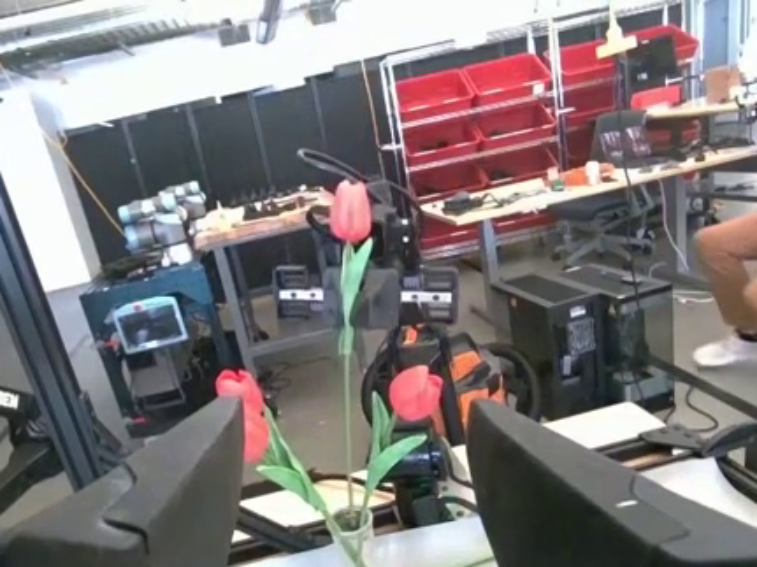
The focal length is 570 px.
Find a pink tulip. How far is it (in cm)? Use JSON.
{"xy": [352, 202], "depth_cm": 46.1}
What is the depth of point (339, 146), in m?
3.895
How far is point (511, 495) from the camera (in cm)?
8.6
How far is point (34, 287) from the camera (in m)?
0.558
